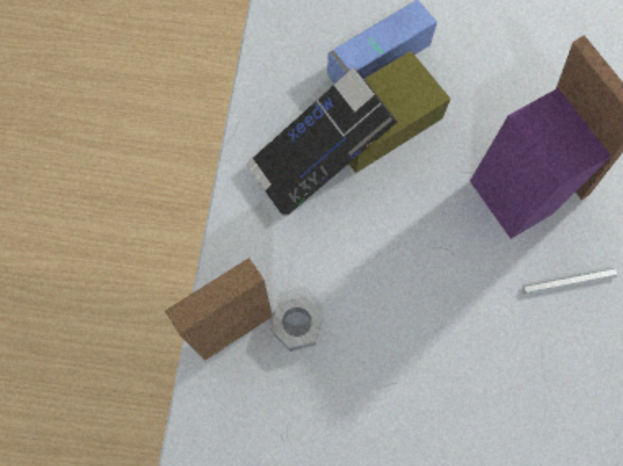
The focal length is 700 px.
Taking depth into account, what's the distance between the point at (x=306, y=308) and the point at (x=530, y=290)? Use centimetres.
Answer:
15.9 cm
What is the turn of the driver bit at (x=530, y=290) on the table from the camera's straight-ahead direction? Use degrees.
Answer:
77 degrees
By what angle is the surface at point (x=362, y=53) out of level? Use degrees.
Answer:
1 degree
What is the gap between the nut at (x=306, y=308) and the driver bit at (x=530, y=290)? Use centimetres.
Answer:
14.4 cm
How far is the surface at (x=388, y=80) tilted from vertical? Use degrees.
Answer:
90 degrees
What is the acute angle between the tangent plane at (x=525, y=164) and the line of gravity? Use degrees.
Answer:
0 degrees
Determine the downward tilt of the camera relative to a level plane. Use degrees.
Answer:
72 degrees
